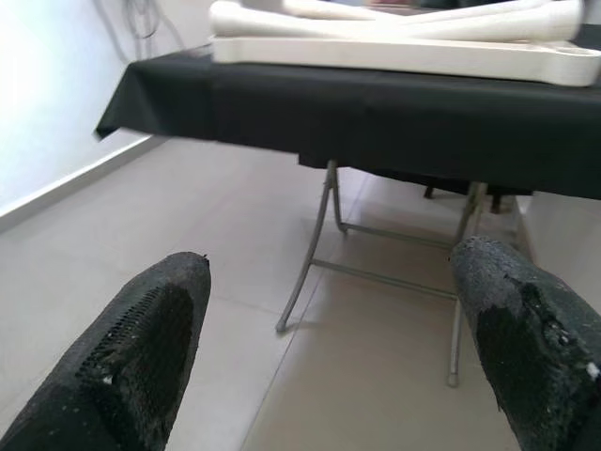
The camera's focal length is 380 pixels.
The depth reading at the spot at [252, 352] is 37.3 inches.
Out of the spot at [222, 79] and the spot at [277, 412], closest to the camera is the spot at [222, 79].
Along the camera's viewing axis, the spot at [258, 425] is 32.3 inches out.
